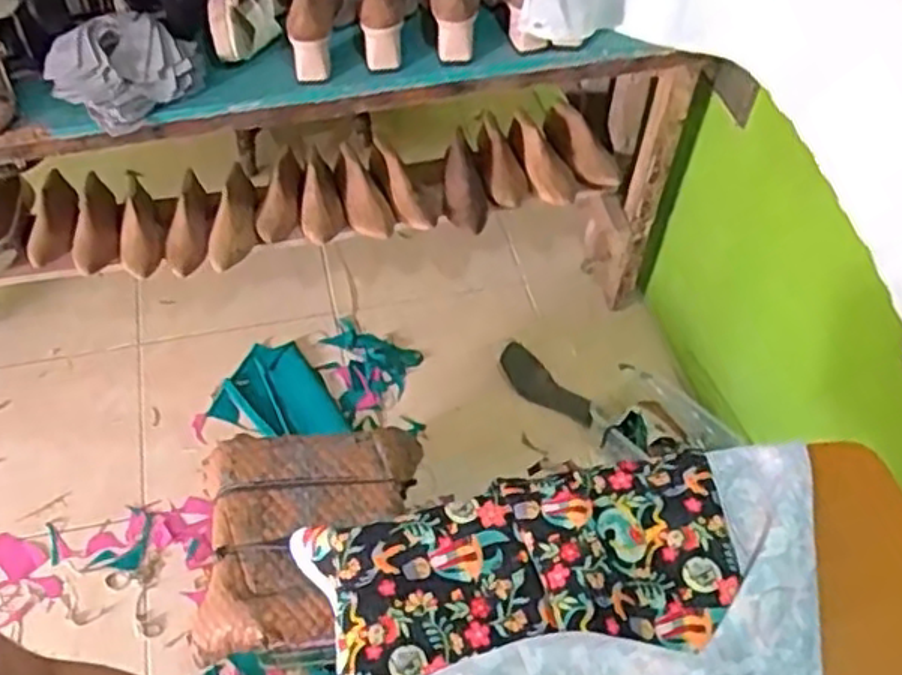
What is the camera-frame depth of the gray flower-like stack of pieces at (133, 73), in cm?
117.1
